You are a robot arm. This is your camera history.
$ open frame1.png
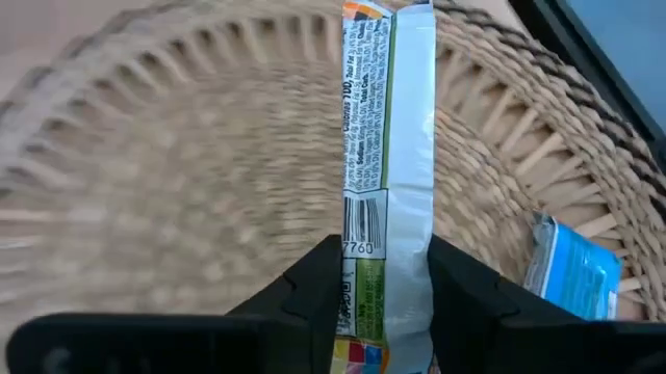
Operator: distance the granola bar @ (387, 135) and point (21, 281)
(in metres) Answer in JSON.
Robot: {"estimate_m": 0.177}
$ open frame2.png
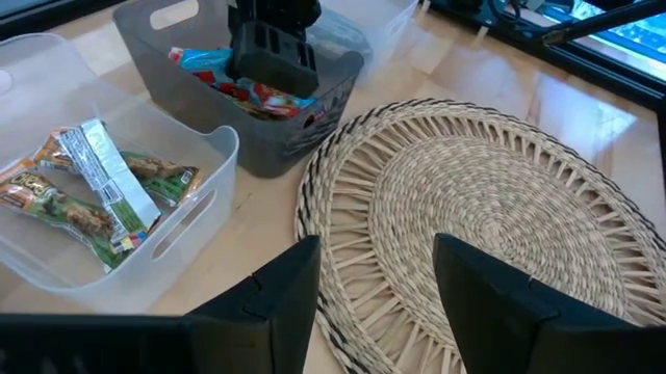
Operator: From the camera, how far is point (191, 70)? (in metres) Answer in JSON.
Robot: {"estimate_m": 0.286}
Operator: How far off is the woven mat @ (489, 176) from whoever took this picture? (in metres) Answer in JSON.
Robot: {"estimate_m": 0.365}
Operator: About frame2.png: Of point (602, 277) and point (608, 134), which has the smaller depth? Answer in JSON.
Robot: {"estimate": "point (602, 277)"}
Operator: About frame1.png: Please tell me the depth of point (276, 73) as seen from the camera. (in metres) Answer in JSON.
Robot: {"estimate_m": 0.185}
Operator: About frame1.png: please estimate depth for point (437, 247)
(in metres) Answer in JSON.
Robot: {"estimate_m": 0.092}
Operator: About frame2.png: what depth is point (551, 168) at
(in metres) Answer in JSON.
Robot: {"estimate_m": 0.390}
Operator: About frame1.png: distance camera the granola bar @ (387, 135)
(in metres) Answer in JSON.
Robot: {"estimate_m": 0.097}
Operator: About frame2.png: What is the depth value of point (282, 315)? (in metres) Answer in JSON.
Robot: {"estimate_m": 0.066}
